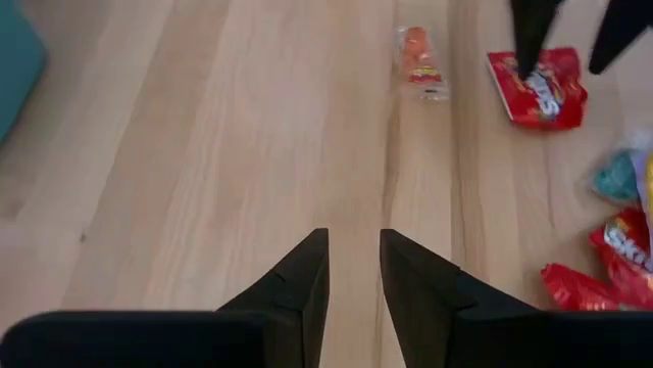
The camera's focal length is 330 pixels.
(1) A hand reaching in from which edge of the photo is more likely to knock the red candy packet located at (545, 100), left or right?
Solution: right
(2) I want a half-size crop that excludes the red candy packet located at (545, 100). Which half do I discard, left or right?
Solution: right
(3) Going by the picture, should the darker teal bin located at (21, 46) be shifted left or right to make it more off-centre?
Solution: left
